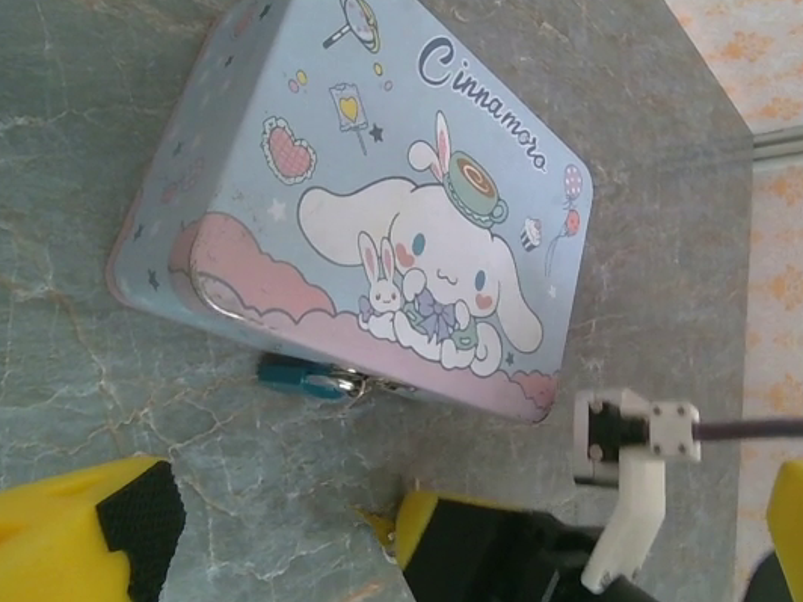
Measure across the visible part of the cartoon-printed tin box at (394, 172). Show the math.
Real size: about 18.3 cm
Edge pixels: (179, 102), (585, 235)
Size in the image = sqrt((585 - 179)^2 + (235 - 102)^2) = 427 px
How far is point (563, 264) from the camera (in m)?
0.276
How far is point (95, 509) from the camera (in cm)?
7.3
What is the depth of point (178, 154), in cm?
19.1
